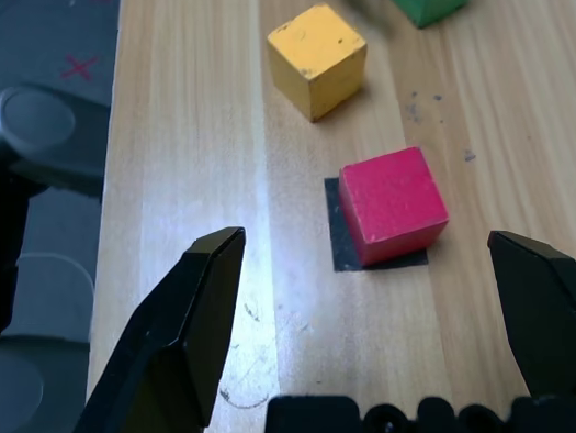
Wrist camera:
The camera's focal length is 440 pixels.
1. 40 millimeters of clearance, enough for the yellow block at (316, 52)?
A: No
B: Yes
A
